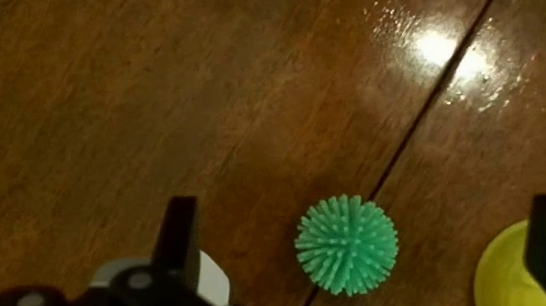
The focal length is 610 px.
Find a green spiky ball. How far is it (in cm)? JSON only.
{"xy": [345, 242], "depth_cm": 22.2}
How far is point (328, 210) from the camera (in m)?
0.233
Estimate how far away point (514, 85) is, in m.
0.257
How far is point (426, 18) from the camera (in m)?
0.261
